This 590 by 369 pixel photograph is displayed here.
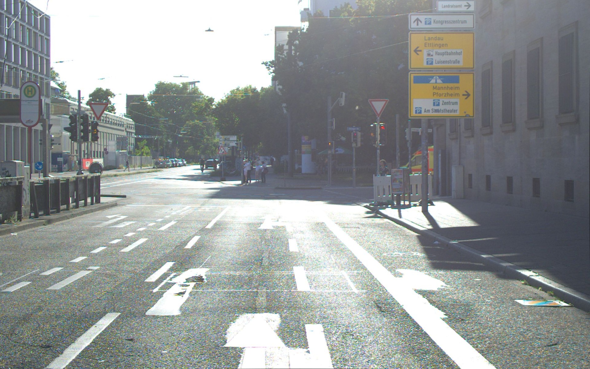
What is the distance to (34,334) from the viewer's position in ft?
30.4

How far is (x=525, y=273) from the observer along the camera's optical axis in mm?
14516

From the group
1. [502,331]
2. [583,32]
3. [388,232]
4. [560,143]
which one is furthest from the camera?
[560,143]

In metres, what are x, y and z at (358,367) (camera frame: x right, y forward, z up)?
(0.50, 7.97, -1.40)

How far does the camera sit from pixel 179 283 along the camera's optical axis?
1340cm

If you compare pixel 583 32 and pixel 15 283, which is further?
pixel 583 32

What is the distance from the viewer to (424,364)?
8.05m

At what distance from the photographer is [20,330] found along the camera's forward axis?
31.0ft

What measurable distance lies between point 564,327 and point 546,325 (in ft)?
0.64

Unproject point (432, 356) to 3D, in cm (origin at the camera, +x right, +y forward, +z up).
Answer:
(110, 831, -138)

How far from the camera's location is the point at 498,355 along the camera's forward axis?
850 cm

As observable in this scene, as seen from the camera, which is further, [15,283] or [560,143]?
[560,143]

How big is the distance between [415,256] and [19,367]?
10.3m

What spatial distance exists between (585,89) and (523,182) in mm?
7279

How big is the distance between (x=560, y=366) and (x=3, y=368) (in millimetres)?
4208

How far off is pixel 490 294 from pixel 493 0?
84.9ft

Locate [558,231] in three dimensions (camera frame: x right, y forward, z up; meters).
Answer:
(5.26, 20.83, -0.99)

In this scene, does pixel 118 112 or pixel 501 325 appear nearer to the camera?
pixel 501 325

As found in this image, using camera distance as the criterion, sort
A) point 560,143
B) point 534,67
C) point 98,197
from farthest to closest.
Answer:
point 98,197, point 534,67, point 560,143

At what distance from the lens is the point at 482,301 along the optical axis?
1167 cm

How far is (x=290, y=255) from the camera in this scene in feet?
57.5

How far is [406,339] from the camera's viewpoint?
363 inches

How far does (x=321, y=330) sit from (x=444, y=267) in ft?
20.6
